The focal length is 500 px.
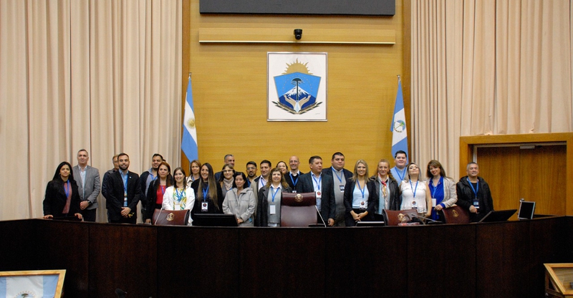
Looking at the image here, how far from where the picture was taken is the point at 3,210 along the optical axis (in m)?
7.00

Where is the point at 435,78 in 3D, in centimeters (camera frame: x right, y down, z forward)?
(233, -111, 777)

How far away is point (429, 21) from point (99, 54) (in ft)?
16.8

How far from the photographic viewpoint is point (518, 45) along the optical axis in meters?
7.26

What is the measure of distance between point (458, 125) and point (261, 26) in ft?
11.2

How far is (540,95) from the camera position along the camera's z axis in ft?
23.2

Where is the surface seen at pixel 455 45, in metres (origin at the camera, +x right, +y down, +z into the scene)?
(2.63, -1.61, 7.70)

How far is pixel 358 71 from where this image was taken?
7.93 m

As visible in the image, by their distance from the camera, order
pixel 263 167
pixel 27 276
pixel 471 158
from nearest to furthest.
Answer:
pixel 27 276 < pixel 263 167 < pixel 471 158

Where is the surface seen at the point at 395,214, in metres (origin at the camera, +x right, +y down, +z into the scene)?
(1.11, 0.67, 5.05)

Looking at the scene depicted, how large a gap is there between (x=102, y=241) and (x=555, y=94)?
20.2 ft

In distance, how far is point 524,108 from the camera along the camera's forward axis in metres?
7.12

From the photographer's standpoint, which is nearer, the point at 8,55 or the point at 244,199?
the point at 244,199

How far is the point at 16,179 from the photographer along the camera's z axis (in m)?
7.07

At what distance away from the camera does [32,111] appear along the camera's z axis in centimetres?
716

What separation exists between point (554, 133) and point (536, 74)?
944 millimetres

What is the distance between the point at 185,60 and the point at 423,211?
435cm

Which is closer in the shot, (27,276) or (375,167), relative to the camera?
(27,276)

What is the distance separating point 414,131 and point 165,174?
4050 mm

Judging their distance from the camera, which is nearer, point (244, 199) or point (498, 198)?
point (244, 199)

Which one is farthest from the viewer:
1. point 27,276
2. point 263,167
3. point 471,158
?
point 471,158

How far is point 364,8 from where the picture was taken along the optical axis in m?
7.88

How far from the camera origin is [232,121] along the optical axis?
25.6 feet
